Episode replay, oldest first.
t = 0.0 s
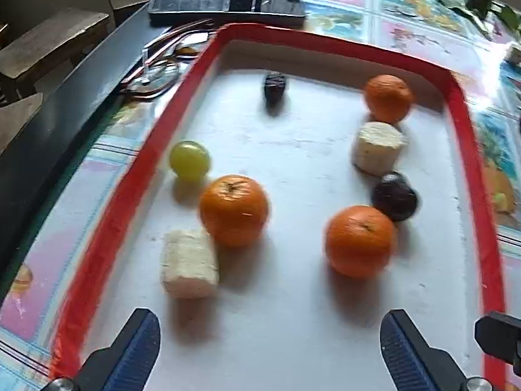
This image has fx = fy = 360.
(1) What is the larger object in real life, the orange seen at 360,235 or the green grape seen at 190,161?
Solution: the orange
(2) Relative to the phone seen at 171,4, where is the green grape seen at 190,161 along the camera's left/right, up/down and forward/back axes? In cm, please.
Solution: 5.8 cm to the right / 19.0 cm down / 12.0 cm back
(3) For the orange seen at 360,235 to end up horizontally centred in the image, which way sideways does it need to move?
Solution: left
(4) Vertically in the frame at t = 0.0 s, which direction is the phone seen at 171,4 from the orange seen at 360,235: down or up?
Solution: up
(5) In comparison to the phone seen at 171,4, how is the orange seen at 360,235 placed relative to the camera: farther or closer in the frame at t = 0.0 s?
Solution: closer
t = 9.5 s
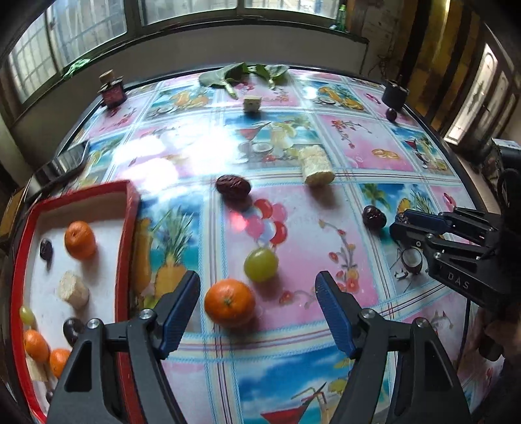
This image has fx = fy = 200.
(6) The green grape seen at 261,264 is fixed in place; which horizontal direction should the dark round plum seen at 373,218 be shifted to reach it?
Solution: left
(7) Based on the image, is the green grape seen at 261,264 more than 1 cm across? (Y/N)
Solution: Y
